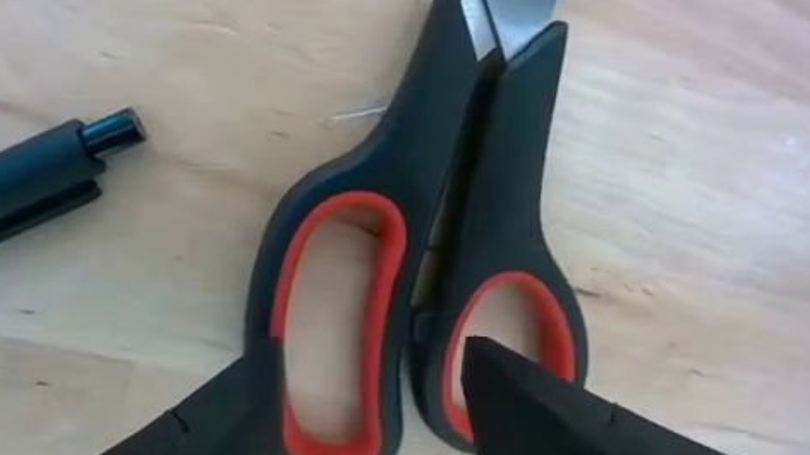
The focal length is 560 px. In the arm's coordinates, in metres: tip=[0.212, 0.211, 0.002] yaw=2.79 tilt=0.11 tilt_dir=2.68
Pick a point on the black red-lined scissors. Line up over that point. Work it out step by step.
Black red-lined scissors: at (477, 249)
Spot straight below the gripper: (384, 357)
Offset right in the image ≈ 0.017 m
Offset up in the image ≈ 0.022 m
Image right, in the arm's axes = (cos(yaw), sin(yaw)) = (cos(2.79), sin(2.79)) = (-0.939, 0.344)
Image up, in the arm's axes = (-sin(yaw), cos(yaw)) = (-0.344, -0.939)
Move = offset right × image right + offset up × image up = 0.017 × (-0.939, 0.344) + 0.022 × (-0.344, -0.939) = (-0.024, -0.015) m
New position = tip + move = (0.212, 0.211) + (-0.024, -0.015) = (0.188, 0.196) m
Distance to move = √((-0.024)² + (-0.015)²) = 0.028 m
Lined up before the move (within 0.02 m)? 0.028 ≥ 0.02, so no
